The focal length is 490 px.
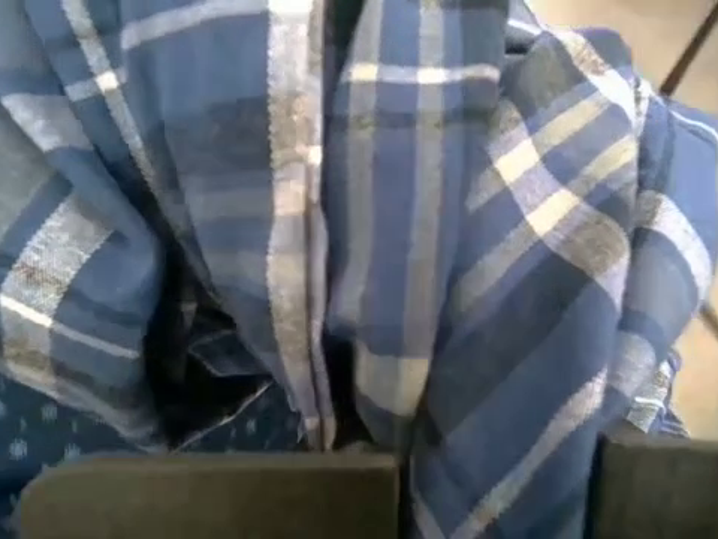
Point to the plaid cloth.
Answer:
[397,225]

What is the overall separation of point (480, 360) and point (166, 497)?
1.66 inches

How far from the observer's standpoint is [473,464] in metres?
0.064

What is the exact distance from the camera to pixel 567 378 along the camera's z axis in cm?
6.2

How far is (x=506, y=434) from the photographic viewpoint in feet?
0.207

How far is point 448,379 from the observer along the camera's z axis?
2.62 inches

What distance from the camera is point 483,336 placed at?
6.6cm

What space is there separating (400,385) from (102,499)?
4.0cm

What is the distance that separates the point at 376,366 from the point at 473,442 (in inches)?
0.65

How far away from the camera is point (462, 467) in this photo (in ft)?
0.212

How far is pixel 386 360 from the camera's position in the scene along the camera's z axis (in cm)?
6.8

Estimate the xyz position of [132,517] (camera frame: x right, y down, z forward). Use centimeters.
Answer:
(-1.7, 1.9, 3.7)

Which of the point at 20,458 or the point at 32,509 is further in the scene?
the point at 20,458

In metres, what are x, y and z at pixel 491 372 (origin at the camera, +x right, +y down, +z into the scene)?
(0.018, 0.014, 0.065)

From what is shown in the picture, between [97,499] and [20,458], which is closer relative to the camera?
[97,499]

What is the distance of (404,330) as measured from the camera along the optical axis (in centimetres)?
6.7

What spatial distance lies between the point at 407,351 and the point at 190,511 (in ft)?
0.120
